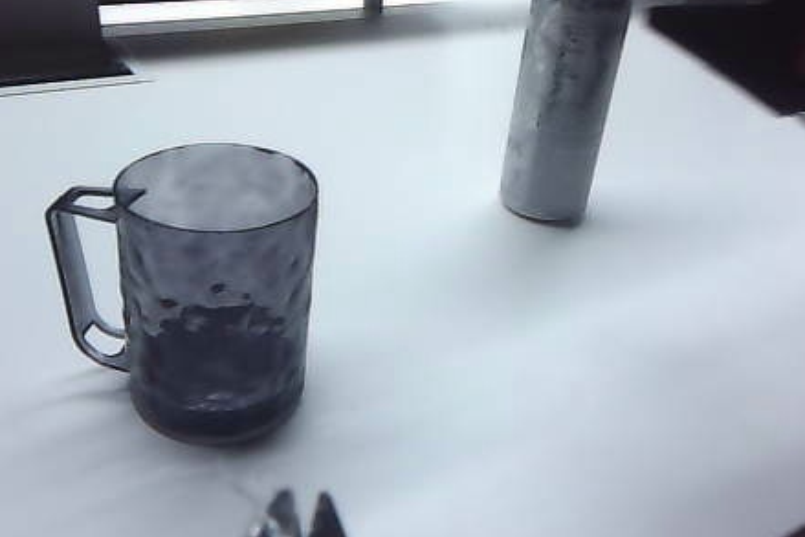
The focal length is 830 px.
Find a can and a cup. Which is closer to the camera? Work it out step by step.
Can: pixel (578, 17), depth ≈ 45.7 cm
Cup: pixel (184, 209), depth ≈ 34.7 cm
Depths: 34.7 < 45.7
Closer to the camera: cup
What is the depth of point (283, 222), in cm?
29.4
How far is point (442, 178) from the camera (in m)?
0.562
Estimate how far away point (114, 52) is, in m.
0.732
